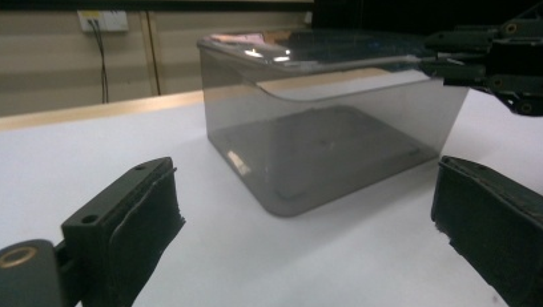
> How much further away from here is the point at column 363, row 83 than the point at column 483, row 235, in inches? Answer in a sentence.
The point at column 363, row 83 is 4.6in farther back.
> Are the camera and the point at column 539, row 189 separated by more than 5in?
Yes.
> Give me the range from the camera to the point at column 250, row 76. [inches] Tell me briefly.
Roughly 7.7in from the viewpoint.
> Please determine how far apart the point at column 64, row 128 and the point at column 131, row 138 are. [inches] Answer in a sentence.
It's about 3.2in.
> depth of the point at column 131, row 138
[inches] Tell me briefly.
About 12.3in.
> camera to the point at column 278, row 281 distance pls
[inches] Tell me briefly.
7.1in.
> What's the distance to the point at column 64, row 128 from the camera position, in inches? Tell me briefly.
Close to 12.7in.
